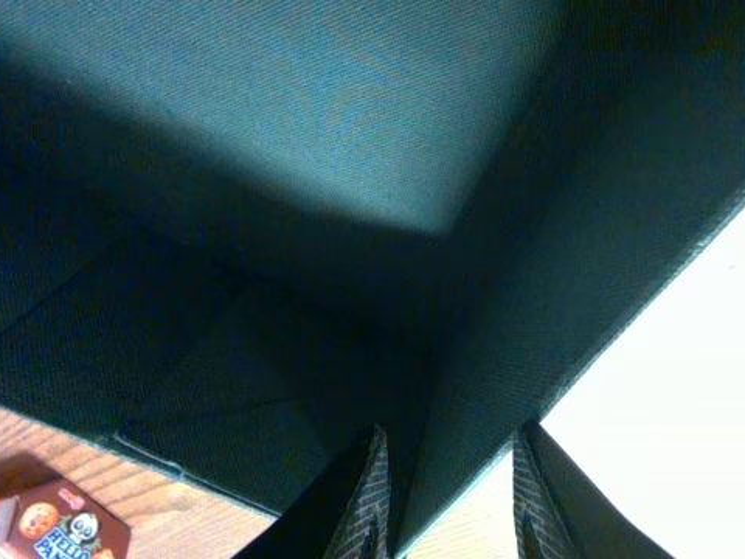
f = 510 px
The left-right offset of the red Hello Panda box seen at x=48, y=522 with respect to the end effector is 229 millimetres to the left.
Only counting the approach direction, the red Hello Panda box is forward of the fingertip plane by 129 millimetres.
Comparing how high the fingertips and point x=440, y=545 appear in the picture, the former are higher.
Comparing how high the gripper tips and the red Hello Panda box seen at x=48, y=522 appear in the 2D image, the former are higher.
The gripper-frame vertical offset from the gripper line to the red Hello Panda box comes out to 176 millimetres down.
